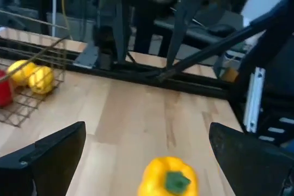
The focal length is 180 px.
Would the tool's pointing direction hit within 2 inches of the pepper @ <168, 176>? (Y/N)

N

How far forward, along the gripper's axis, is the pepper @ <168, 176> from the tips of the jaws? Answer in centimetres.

approximately 7.6 centimetres

